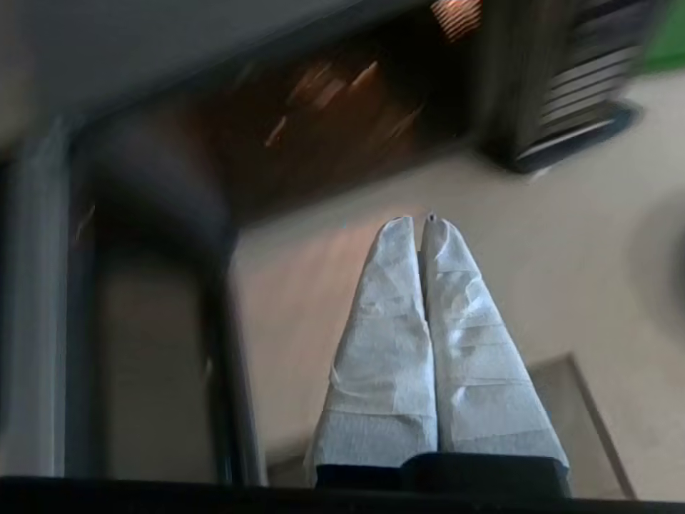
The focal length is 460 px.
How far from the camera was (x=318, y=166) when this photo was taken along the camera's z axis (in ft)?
1.90

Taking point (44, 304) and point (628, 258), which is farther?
point (628, 258)

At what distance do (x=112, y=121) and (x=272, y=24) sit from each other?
136mm

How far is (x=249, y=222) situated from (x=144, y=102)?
261 mm

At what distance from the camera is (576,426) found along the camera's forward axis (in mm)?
443

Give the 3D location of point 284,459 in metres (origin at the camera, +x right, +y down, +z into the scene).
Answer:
(-0.062, 0.218, 0.494)

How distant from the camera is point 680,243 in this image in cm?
46.4

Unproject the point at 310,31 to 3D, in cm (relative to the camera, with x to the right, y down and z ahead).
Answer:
(-2.2, -15.4, 31.3)

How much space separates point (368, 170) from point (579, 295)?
0.925 feet

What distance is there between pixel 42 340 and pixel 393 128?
0.42 metres

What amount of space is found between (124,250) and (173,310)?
0.282ft

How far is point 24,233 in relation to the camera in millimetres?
316

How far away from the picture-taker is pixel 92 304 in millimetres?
353

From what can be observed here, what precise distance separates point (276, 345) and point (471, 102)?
35.8cm

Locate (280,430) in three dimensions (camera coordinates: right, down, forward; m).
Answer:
(-0.067, 0.190, 0.504)

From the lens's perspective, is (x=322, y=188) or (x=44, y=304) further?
(x=322, y=188)

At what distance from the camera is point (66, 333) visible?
309 millimetres

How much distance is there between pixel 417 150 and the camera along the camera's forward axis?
1.807ft

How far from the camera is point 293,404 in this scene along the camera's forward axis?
50.9 centimetres

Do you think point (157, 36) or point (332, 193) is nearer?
point (157, 36)

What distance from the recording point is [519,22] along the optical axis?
35.7 cm
